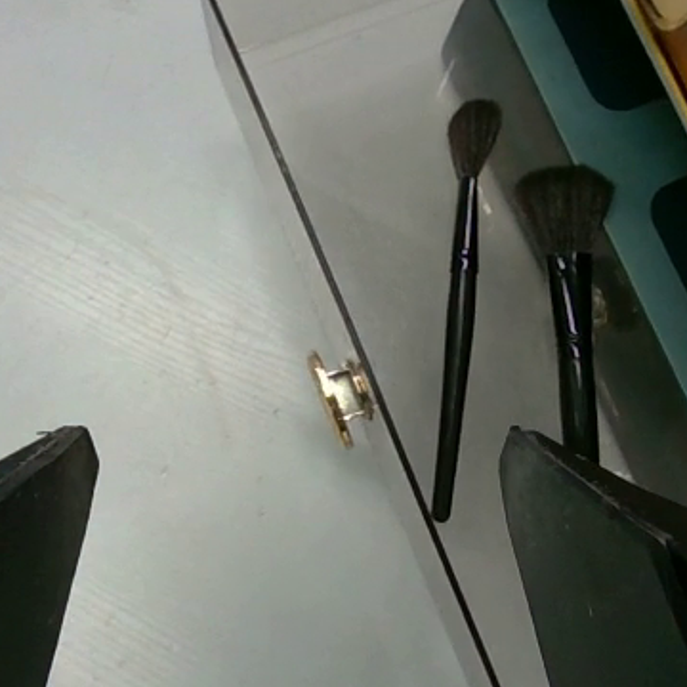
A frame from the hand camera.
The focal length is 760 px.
- To keep a tool well away from the black long-handled brush at pixel (476,124), on which side of the gold knob at pixel (344,388) should it wait, left or right in the image? Answer in JSON.
- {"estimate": "left"}
- To make the black long-handled brush at pixel (476,124) bump the gold knob at pixel (344,388) by a sideways shove, should the shove go leftward or rightward, as the camera sees it? Answer in JSON.
- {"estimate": "leftward"}
